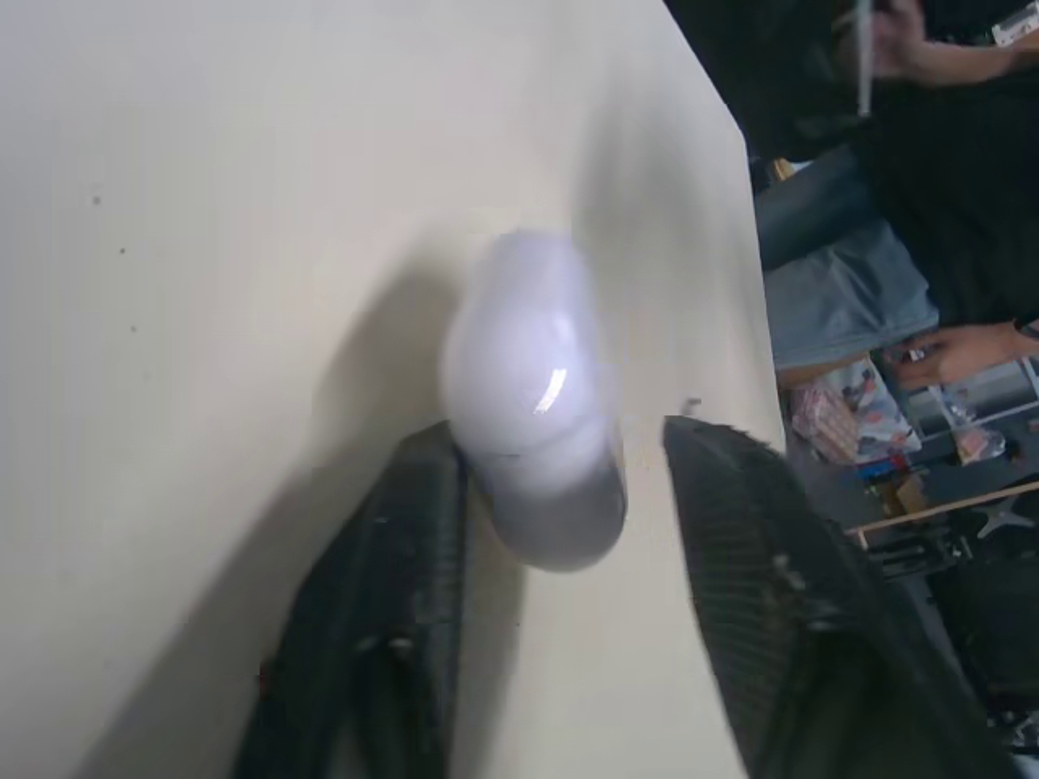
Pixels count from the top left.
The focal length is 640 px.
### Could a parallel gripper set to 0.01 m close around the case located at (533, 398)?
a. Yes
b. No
b

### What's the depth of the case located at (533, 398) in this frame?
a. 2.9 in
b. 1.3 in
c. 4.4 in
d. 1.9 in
a

